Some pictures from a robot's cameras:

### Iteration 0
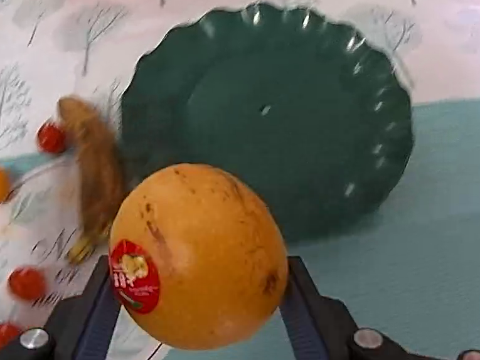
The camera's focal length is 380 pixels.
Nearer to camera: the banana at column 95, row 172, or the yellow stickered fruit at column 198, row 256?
the yellow stickered fruit

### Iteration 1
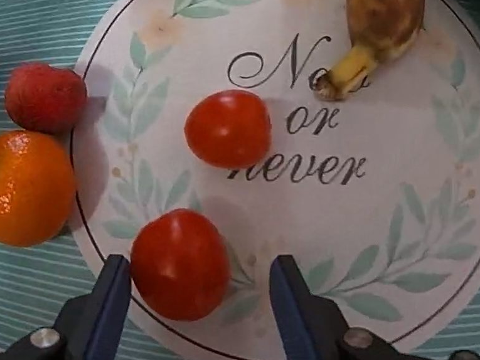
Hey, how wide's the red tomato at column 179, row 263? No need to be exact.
32 millimetres
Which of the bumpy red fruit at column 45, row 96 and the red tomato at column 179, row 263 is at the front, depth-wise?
the red tomato
